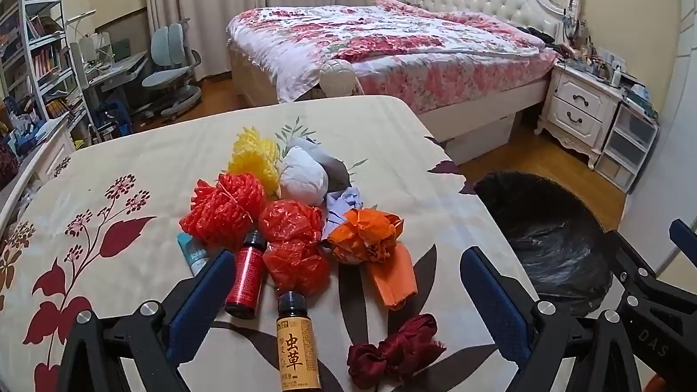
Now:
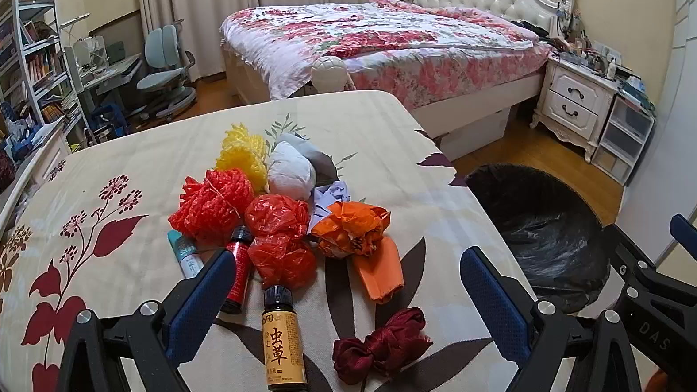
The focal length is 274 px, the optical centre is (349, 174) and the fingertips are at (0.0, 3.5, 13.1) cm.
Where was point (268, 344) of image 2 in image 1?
[283, 349]
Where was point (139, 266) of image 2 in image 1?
[147, 269]
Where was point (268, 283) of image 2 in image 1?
[282, 289]
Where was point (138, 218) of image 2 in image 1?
[146, 219]
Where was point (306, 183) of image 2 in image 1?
[319, 188]
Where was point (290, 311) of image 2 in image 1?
[305, 317]
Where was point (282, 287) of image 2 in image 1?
[296, 293]
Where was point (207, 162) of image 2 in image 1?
[218, 165]
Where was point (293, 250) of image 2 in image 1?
[308, 256]
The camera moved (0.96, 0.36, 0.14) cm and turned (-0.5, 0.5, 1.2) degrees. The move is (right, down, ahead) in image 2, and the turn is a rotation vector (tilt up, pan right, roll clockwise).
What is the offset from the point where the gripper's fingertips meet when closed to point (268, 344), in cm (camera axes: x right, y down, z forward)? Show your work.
Same point in image 1: (283, 349)
Lens distortion: too large to triangulate
Depth ≈ 13.5 cm
Right of the camera ≈ -4.8 cm
Down from the camera ≈ 10.0 cm
From the fingertips = (right, down, depth) - fingertips = (-4.8, 10.0, 13.5) - (0.0, 3.5, 13.1) = (-4.8, 6.5, 0.4) cm
Is that point where the fingertips would close? no
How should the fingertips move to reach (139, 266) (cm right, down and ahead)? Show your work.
Same point in image 1: (147, 269)
Lens distortion: too large to triangulate
Depth ≈ 18.9 cm
Right of the camera ≈ -19.6 cm
Down from the camera ≈ 8.6 cm
From the fingertips = (right, down, depth) - fingertips = (-19.6, 8.6, 18.9) - (0.0, 3.5, 13.1) = (-19.6, 5.1, 5.8) cm
Is that point where the fingertips would close? no
